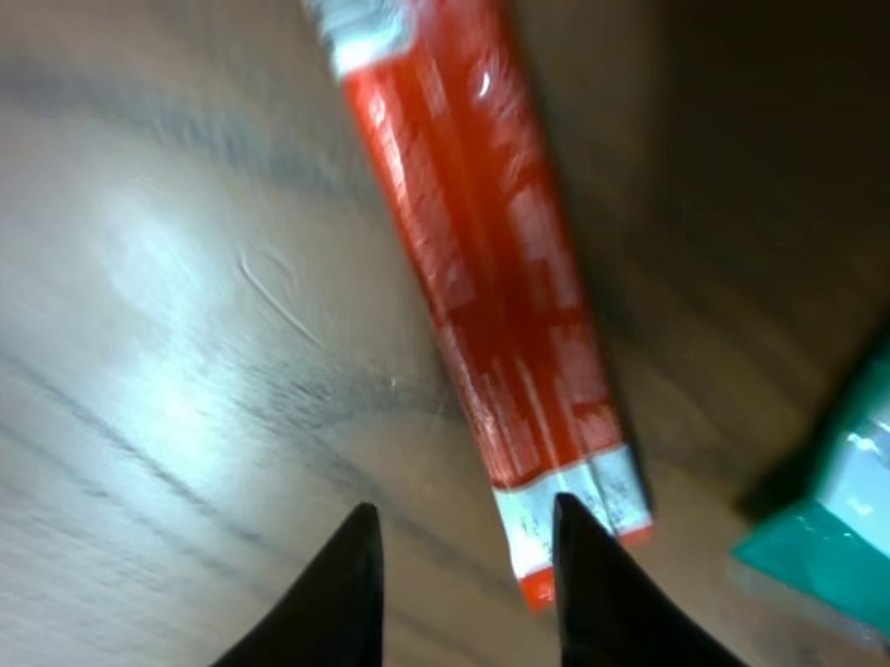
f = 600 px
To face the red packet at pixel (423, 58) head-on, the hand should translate 0.005 meters left and 0.071 meters up.
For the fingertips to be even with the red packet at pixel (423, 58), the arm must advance 0.040 meters.
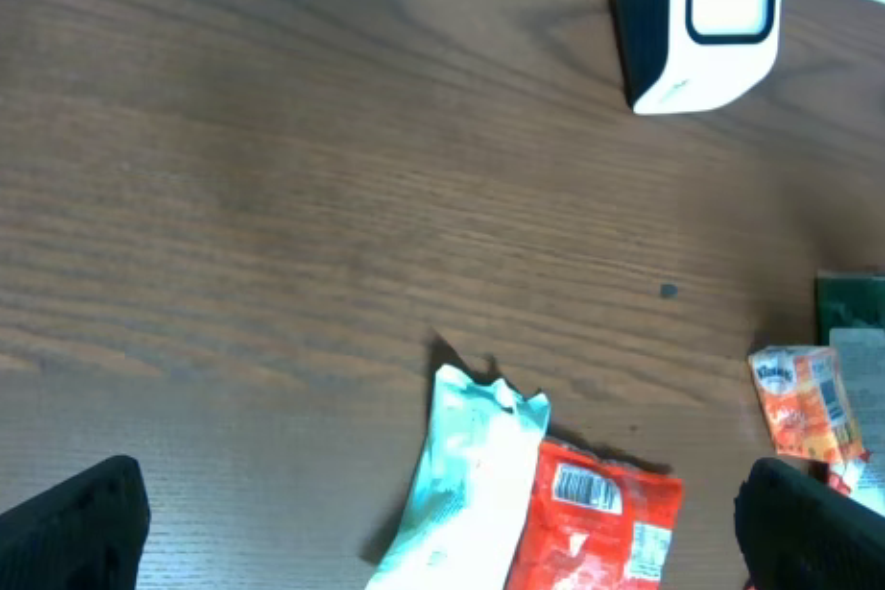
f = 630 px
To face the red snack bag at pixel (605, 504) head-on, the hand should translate 0.099 meters right and 0.211 meters down.
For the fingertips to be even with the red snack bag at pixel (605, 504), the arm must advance 0.197 meters.
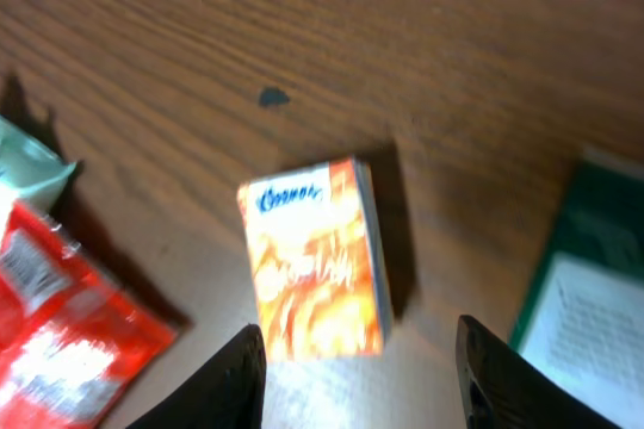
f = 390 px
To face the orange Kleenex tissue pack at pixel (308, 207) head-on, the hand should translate 0.017 meters left and 0.011 meters up.
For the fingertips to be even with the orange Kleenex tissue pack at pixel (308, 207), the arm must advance 0.065 meters.
